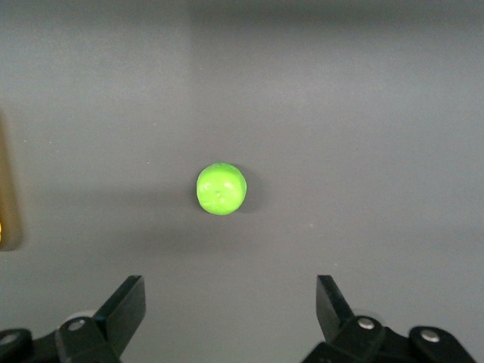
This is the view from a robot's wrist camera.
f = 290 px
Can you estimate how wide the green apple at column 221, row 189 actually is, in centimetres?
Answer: Width-wise, the green apple at column 221, row 189 comes in at 7.4 cm.
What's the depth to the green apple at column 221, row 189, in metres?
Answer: The distance between the lens and the green apple at column 221, row 189 is 0.414 m.
